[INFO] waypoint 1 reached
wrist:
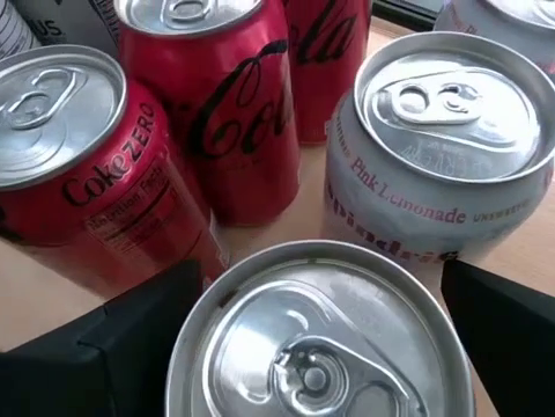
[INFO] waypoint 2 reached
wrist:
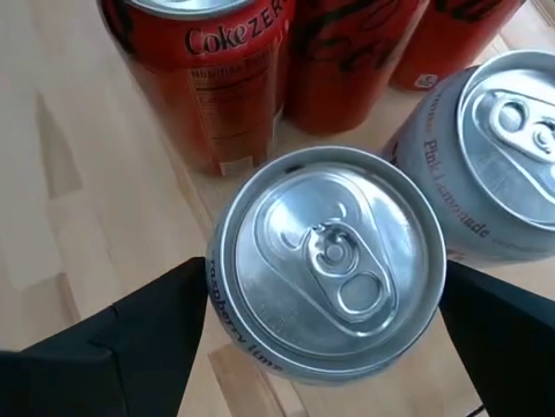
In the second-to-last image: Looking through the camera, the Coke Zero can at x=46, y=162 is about 10.1 centimeters away.
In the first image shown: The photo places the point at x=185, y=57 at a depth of 12.2 centimeters.
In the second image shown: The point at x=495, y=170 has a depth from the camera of 9.9 centimeters.
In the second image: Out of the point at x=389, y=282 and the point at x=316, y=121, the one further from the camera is the point at x=316, y=121.
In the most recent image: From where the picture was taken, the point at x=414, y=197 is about 9.8 centimeters away.
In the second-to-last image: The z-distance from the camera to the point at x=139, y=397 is 7.3 centimeters.
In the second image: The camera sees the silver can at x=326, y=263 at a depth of 8.9 centimeters.
